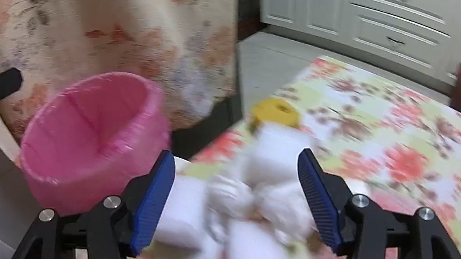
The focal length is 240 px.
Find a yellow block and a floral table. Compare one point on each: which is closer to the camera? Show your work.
Yellow block: pixel (274, 111), depth ≈ 34.0 cm
Floral table: pixel (414, 150), depth ≈ 28.3 cm
Compare the depths: 28.3 < 34.0
Closer: floral table
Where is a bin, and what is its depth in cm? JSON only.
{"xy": [80, 181], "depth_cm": 20.8}
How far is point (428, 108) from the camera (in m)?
0.344
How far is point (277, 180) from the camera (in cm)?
23.0
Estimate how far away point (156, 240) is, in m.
0.227
